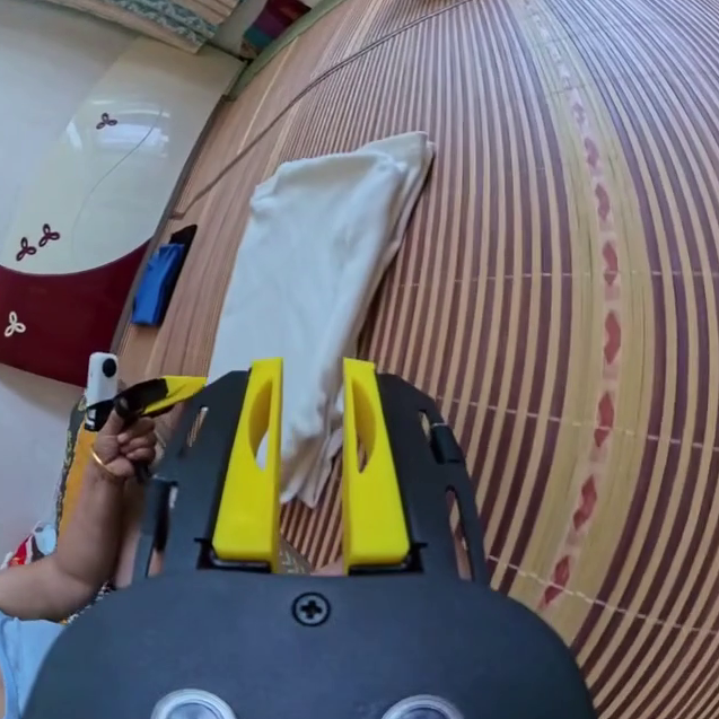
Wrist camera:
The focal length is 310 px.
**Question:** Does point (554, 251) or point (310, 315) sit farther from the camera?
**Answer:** Point (310, 315).

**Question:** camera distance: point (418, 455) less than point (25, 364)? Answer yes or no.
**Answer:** Yes.

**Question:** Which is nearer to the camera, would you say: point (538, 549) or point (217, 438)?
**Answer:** Point (217, 438).

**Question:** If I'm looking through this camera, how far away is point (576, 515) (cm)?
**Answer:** About 11.8 centimeters.

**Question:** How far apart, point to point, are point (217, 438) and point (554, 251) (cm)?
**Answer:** About 18.9 centimeters.

